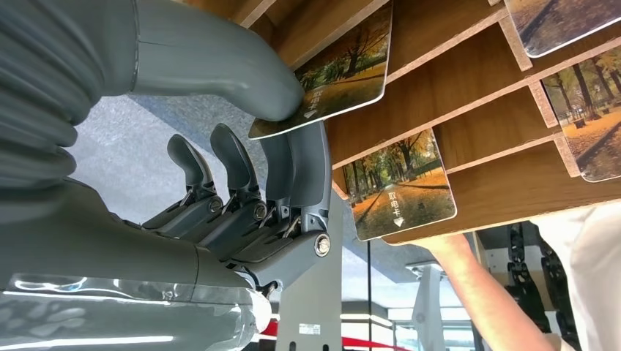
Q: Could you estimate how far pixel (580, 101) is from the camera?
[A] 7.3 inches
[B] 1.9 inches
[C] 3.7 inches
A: C
